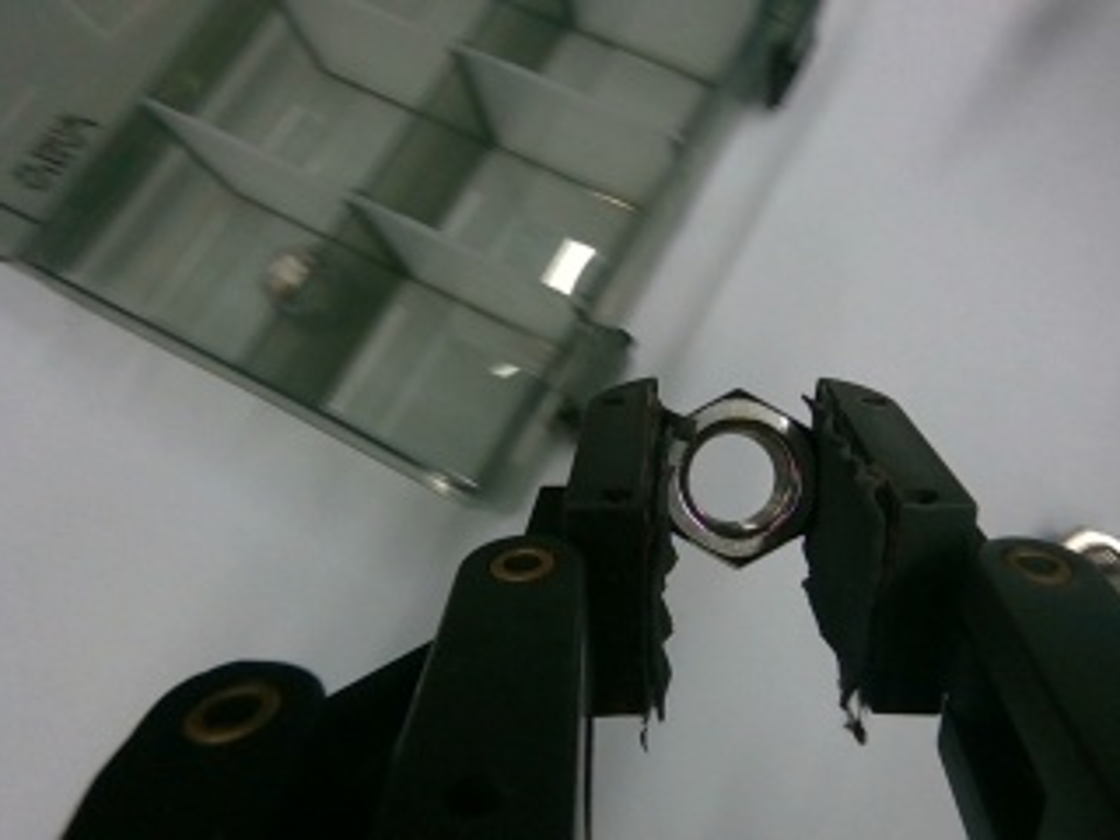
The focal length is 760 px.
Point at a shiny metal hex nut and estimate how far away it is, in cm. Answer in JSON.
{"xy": [782, 439], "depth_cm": 9.0}
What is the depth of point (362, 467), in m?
0.203
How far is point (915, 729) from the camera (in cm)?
18.3
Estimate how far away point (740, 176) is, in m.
0.224
